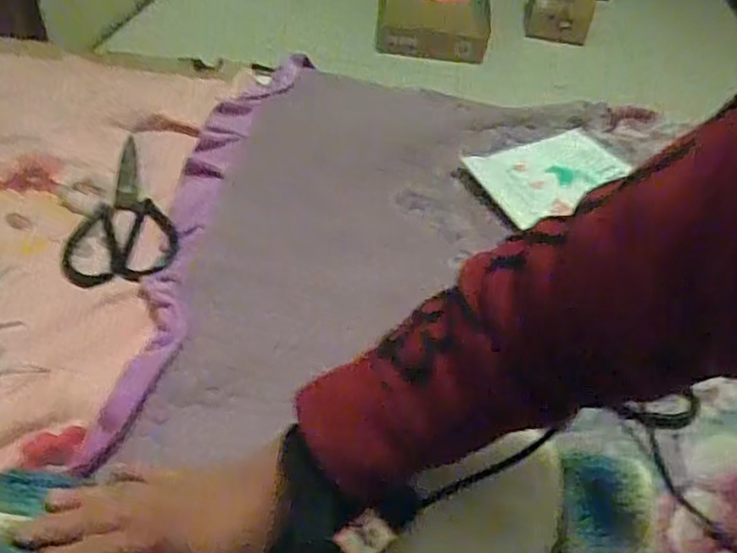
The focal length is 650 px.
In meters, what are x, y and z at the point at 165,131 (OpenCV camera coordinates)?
(-0.226, -0.162, 0.714)

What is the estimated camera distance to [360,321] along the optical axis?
584 mm

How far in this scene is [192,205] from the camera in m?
0.636

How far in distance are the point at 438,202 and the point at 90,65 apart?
50.4 centimetres

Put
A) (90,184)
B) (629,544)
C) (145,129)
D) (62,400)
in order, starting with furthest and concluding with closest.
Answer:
(145,129), (90,184), (62,400), (629,544)

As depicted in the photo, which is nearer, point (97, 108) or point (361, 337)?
point (361, 337)

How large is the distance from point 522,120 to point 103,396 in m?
0.611

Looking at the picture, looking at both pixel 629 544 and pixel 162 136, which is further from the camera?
pixel 162 136

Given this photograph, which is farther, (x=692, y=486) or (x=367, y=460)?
(x=692, y=486)

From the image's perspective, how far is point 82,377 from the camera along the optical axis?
505 millimetres

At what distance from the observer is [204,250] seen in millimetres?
599

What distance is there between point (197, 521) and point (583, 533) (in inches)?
9.88

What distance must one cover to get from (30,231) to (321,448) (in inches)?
15.71

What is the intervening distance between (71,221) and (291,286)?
224mm

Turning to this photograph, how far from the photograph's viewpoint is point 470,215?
700 millimetres

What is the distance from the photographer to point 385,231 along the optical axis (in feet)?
2.168

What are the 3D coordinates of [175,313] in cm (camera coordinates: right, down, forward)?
(-16.3, 3.1, 54.1)

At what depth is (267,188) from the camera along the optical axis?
2.211 ft

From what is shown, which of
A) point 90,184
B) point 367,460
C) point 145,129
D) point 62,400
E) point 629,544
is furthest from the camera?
point 145,129

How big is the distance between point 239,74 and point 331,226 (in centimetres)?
35.4

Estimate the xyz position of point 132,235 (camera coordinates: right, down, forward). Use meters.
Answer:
(-0.229, -0.040, 0.622)

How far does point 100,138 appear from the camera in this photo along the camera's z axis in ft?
2.338

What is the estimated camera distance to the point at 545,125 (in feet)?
2.773
